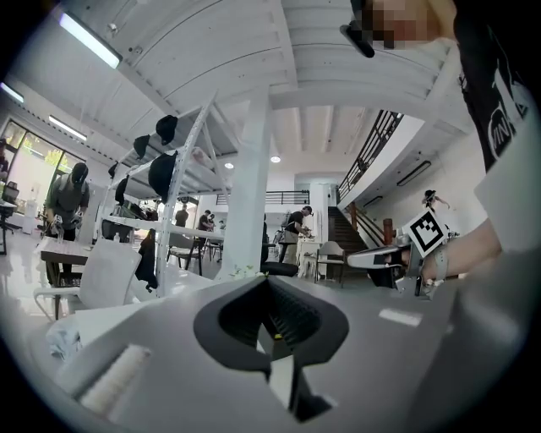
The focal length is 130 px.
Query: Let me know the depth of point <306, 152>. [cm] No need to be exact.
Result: About 698 cm.
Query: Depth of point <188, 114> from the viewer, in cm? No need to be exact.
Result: About 70 cm.
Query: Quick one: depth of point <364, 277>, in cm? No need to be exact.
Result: About 233 cm.
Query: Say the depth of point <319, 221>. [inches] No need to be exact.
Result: About 113 in.
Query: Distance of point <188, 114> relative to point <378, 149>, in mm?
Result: About 4189 mm.
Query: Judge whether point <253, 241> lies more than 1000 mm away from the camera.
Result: No.
